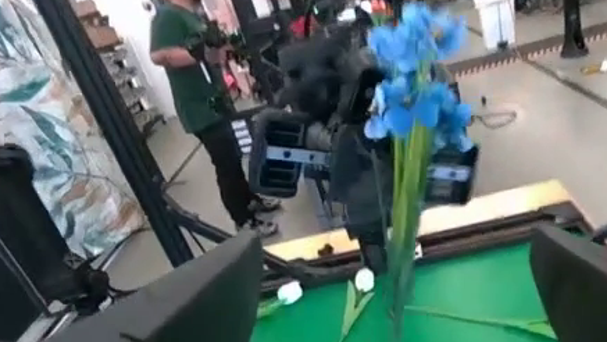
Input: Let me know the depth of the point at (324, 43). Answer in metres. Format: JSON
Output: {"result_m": 0.399}
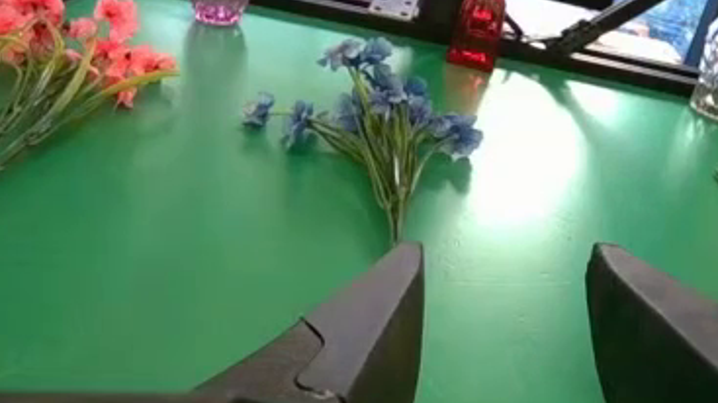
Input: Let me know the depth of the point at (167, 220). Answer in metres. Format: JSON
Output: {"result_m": 0.366}
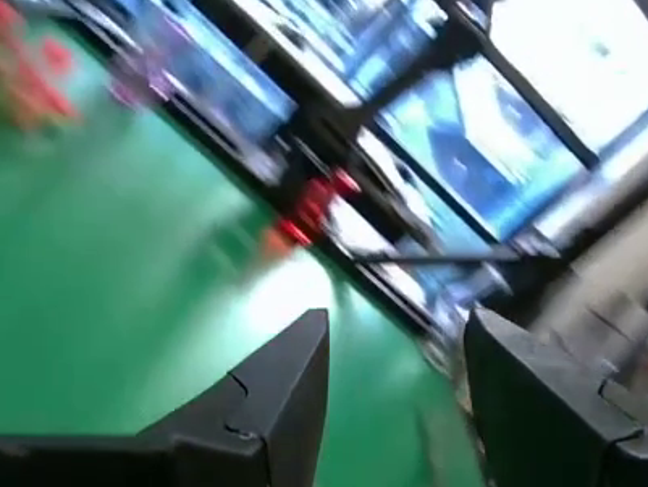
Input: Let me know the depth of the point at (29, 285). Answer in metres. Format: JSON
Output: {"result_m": 0.311}
